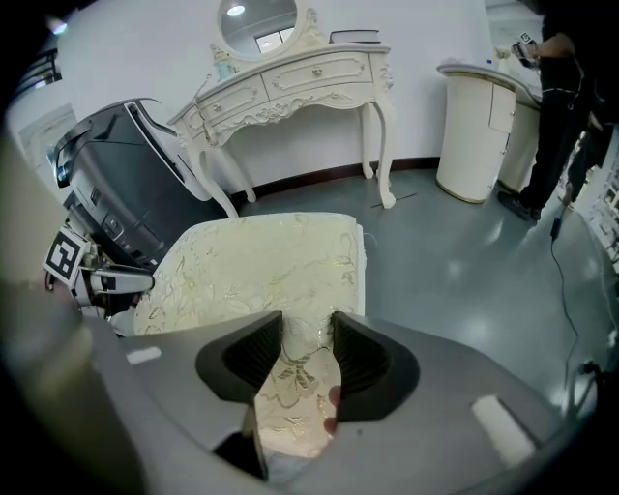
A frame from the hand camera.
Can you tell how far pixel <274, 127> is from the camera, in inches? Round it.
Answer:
31 in
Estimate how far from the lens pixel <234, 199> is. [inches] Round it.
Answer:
46 in
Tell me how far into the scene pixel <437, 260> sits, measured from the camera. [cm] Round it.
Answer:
50 cm
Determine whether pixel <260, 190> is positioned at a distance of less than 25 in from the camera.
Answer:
Nope
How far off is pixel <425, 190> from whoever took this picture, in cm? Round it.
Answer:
78 cm
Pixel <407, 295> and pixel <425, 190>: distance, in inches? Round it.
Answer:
29 in
